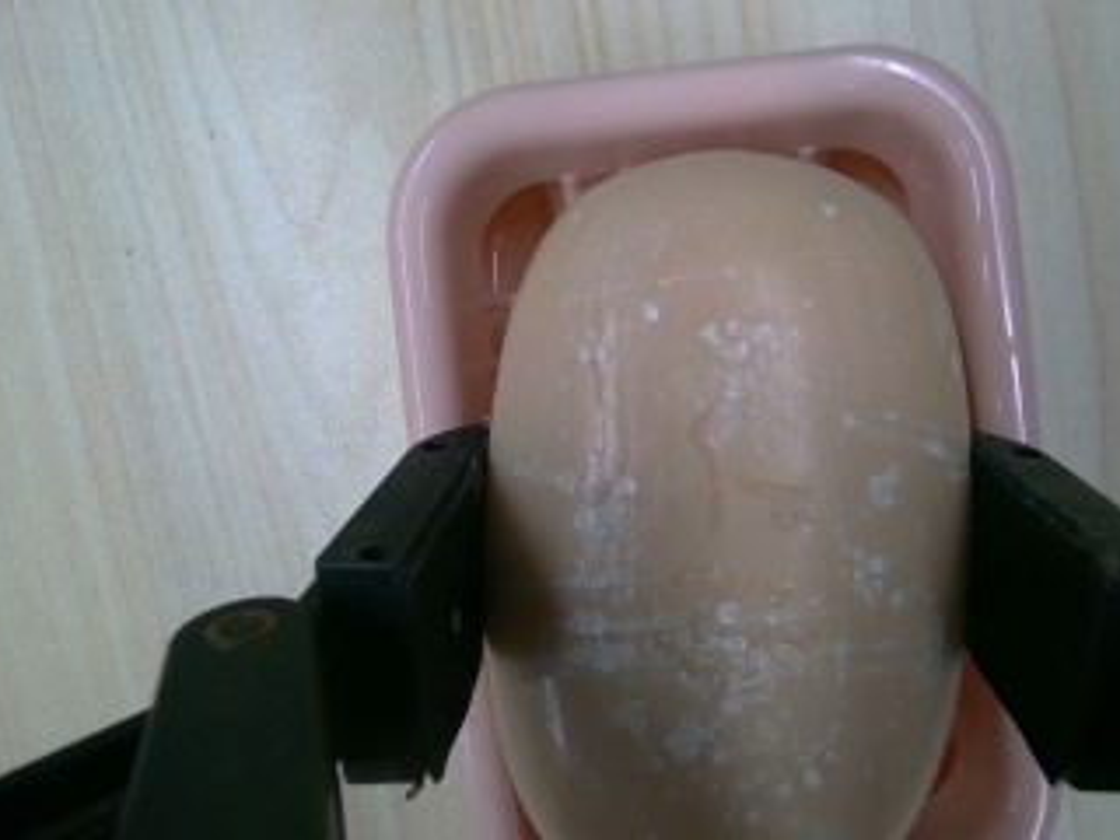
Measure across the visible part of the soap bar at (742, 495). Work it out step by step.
Real span ≈ 4.9 cm
Opposite edges: (491, 495), (967, 495)
Span in pixels = 967 − 491 = 476 px
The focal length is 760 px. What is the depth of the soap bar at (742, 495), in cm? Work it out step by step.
Depth = focal length × real span ÷ span in pixels = 760 × 4.9 ÷ 476 = 7.8 cm
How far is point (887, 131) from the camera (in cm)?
10.4
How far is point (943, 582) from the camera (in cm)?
7.7
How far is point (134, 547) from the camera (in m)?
0.139
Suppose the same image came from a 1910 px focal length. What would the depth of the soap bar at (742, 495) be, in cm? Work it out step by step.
Depth = focal length × real span ÷ span in pixels = 1910 × 4.9 ÷ 476 = 19.7 cm
